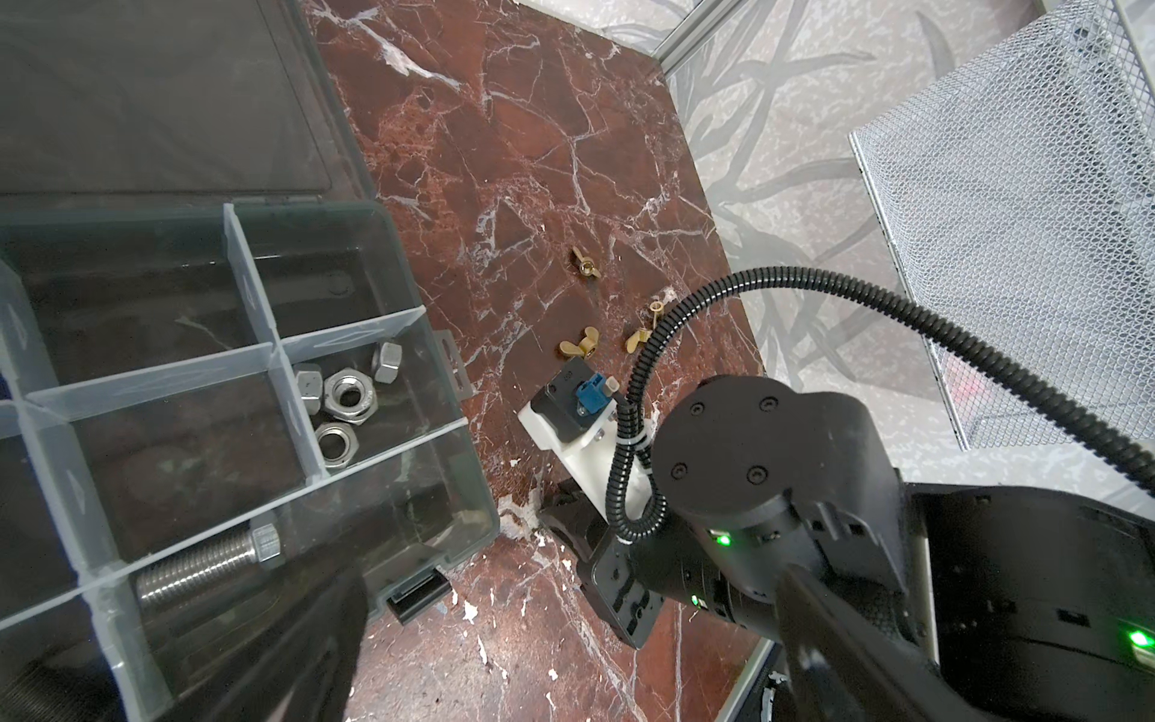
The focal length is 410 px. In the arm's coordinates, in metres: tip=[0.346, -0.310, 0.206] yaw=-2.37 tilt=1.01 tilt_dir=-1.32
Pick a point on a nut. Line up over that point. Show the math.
Nut: pixel (351, 397)
Spot straight below the gripper: (363, 553)
Error right in the picture ~ -0.024 m
Error up in the picture ~ 0.080 m
Picture right, in the arm's axes = (cos(yaw), sin(yaw)) = (cos(-2.37), sin(-2.37)) = (-0.717, -0.697)
Picture up, in the arm's axes = (-sin(yaw), cos(yaw)) = (0.697, -0.717)
Move = error right * picture right + error up * picture up = -0.024 * (-0.717, -0.697) + 0.080 * (0.697, -0.717) = (0.073, -0.041) m
New position = tip + move = (0.346, -0.310) + (0.073, -0.041) = (0.419, -0.351) m
Length of the move = sqrt(0.073**2 + (-0.041)**2) = 0.084 m
Lined up to begin with (within 0.02 m)? 0.084 >= 0.02, so no
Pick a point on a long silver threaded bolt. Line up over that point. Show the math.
Long silver threaded bolt: pixel (214, 560)
Spot straight below the gripper: (363, 553)
Error right in the picture ~ -0.067 m
Error up in the picture ~ 0.001 m
Picture right, in the arm's axes = (cos(yaw), sin(yaw)) = (cos(-2.37), sin(-2.37)) = (-0.717, -0.697)
Picture up, in the arm's axes = (-sin(yaw), cos(yaw)) = (0.697, -0.717)
Move = error right * picture right + error up * picture up = -0.067 * (-0.717, -0.697) + 0.001 * (0.697, -0.717) = (0.049, 0.046) m
New position = tip + move = (0.346, -0.310) + (0.049, 0.046) = (0.395, -0.264) m
Length of the move = sqrt(0.049**2 + 0.046**2) = 0.067 m
Lined up to begin with (within 0.02 m)? 0.067 >= 0.02, so no
